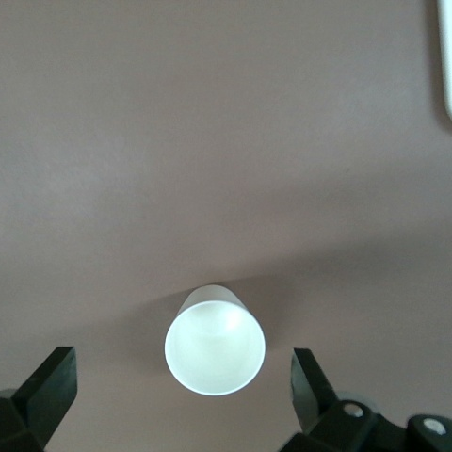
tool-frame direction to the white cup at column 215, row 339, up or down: Down
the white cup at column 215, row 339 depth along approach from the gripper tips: 0.19 m
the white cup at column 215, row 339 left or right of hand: Right
